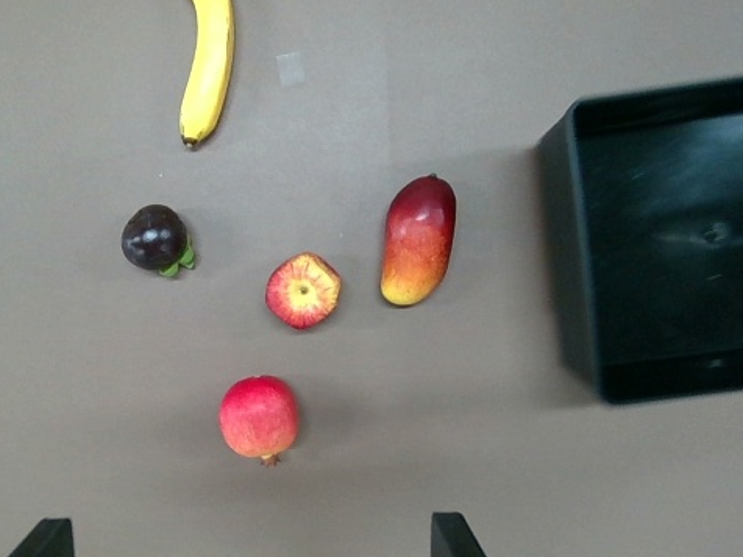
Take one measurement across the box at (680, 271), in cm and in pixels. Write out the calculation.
Real size ≈ 26.6 cm
Edge pixels: (659, 89), (695, 393)
Size in the image = √((695 - 659)² + (393 - 89)²) = 306 px
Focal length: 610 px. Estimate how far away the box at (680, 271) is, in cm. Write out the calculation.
Distance = focal length × real size / size in the image = 610 × 26.6 / 306 = 53.0 cm
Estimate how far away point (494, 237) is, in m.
0.595
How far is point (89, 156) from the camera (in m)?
0.599
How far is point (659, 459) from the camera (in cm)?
61.2
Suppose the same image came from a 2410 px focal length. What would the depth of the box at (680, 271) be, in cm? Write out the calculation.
Distance = focal length × real size / size in the image = 2410 × 26.6 / 306 = 209.5 cm
